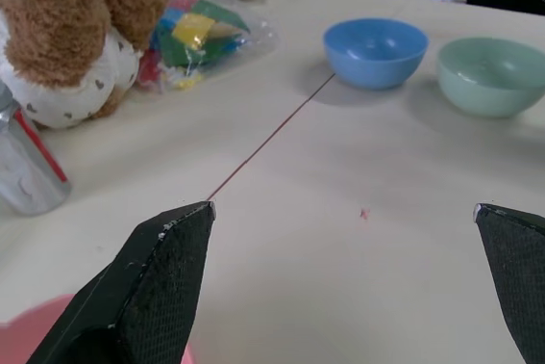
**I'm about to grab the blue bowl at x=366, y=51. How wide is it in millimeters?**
Roughly 106 mm

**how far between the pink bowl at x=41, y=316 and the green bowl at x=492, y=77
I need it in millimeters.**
Roughly 480 mm

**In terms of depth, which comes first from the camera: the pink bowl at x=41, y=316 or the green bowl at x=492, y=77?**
The pink bowl

